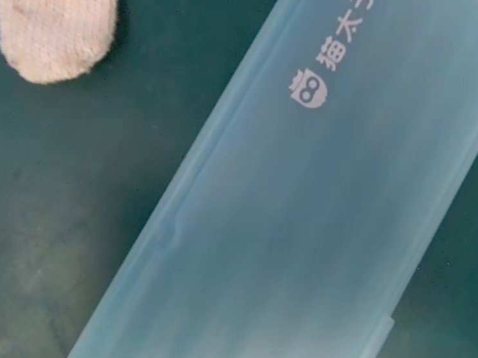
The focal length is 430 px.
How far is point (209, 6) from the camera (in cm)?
13.4
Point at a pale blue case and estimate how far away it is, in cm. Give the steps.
Pixel: (226, 349)
Endpoints: (173, 179), (392, 308)
Apparent size = √((392 - 173)² + (308 - 179)²) = 254 px
Real size ≈ 7.4 cm
Distance from the camera = focal length × real size / apparent size = 430 × 7.4 / 254 = 12.5 cm
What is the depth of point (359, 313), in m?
0.128
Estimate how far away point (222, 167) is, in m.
0.123
